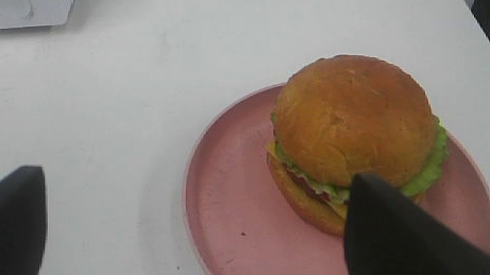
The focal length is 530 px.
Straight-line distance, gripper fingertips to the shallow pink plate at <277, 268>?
26.2 cm.

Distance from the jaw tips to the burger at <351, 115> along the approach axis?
18.8 cm.

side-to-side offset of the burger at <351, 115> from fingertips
Right 9.4 cm.

